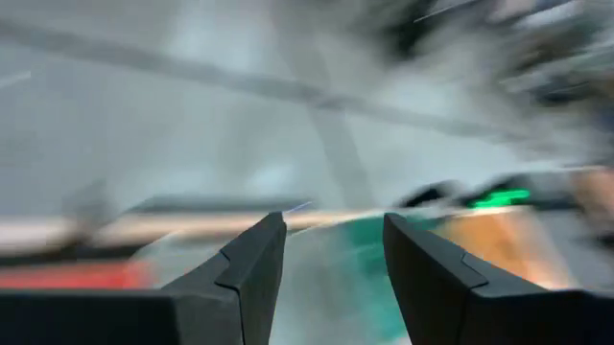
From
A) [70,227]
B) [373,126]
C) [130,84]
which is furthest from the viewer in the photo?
[373,126]

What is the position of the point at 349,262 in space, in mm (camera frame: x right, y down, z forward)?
(46, 98, 348)

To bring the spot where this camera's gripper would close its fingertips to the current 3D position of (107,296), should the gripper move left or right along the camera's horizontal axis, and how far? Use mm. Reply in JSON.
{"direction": "left", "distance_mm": 32}

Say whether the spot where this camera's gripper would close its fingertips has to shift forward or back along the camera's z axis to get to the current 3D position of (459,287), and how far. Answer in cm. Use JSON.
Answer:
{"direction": "back", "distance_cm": 4.7}

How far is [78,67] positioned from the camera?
1.355 meters

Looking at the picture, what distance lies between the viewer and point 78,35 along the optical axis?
144.3 centimetres

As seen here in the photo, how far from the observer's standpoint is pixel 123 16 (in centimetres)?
164.4

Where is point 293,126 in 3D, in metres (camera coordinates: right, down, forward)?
(-0.093, -0.286, 1.820)

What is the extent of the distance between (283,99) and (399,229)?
189.7 centimetres

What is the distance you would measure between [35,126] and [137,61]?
576mm

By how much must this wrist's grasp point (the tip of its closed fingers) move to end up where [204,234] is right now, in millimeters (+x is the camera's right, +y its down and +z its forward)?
(-108, 37, 183)

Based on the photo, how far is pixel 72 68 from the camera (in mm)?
1339

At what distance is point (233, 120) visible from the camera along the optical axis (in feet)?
5.341

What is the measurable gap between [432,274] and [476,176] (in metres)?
2.828

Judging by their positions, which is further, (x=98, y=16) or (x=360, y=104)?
(x=360, y=104)

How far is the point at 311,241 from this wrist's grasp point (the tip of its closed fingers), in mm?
258

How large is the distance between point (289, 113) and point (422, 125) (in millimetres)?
1310

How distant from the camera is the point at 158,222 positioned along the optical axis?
316 millimetres

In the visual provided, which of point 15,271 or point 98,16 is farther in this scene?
point 98,16

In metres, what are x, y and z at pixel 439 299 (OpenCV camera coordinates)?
(0.029, 0.028, 0.069)

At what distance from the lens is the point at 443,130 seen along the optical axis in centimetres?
274.0

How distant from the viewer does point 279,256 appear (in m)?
0.091

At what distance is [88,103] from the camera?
1289 millimetres

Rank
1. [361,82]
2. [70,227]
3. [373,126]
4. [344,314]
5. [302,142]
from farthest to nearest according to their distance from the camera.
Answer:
[361,82] > [373,126] > [302,142] > [344,314] > [70,227]

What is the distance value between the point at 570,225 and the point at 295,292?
58.18 inches

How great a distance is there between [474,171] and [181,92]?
2312mm

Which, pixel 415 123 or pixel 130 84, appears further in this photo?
pixel 415 123
